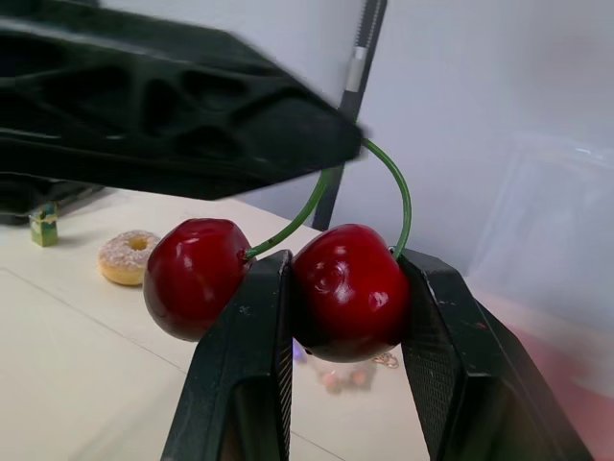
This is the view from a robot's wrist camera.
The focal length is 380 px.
point <440, 428> depth	6.4 centimetres
point <200, 59> distance to camera	6.1 centimetres
point <276, 104> / point <200, 59> distance	1.5 centimetres
depth to point <328, 286>	7.9 centimetres
point-to-point distance point <328, 286>–point <100, 441>	27.3 centimetres
point-to-point distance point <273, 283>–point <297, 260>	1.4 centimetres
